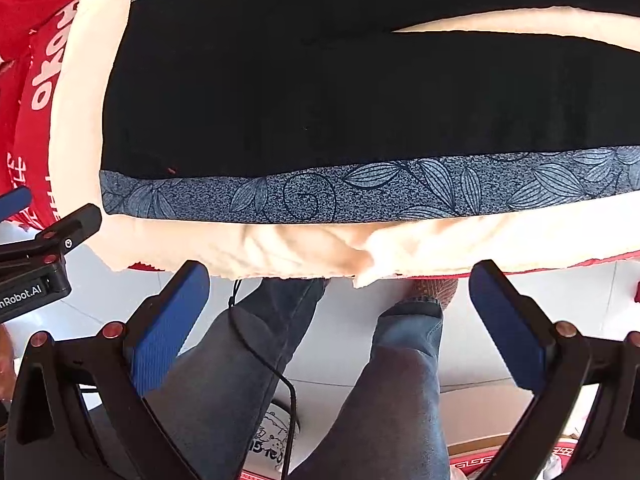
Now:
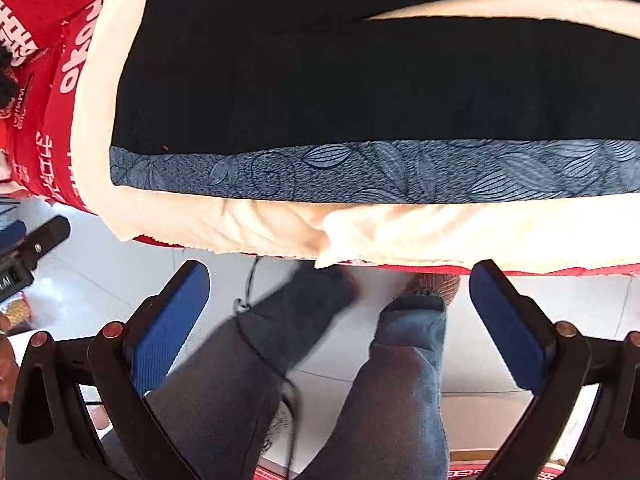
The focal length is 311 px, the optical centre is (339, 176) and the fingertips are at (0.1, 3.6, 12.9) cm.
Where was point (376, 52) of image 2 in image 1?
[413, 67]
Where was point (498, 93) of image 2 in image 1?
[532, 108]
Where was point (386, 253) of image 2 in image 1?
[424, 266]
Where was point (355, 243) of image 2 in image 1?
[397, 259]
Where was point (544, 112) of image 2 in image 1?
[570, 124]
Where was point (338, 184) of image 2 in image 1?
[383, 203]
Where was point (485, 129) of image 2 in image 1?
[522, 143]
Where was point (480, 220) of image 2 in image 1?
[515, 227]
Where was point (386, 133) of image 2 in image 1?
[431, 149]
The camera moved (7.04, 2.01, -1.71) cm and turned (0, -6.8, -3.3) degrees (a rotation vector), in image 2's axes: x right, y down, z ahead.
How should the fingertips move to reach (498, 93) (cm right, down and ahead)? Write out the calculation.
Match in image 1: (532, 108)
Lens distortion: too large to triangulate
Estimated depth: about 23.4 cm
Right of the camera: about 13.6 cm
Down from the camera: about -7.0 cm
Offset = (right, down, depth) - fingertips = (13.6, -7.0, 23.4) - (0.1, 3.6, 12.9) = (13.5, -10.6, 10.5) cm
Between the fingers? no
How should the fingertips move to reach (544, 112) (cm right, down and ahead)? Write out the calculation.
Match in image 1: (570, 124)
Lens distortion: too large to triangulate
Estimated depth: about 22.3 cm
Right of the camera: about 17.8 cm
Down from the camera: about -5.5 cm
Offset = (right, down, depth) - fingertips = (17.8, -5.5, 22.3) - (0.1, 3.6, 12.9) = (17.7, -9.1, 9.4) cm
Between the fingers? no
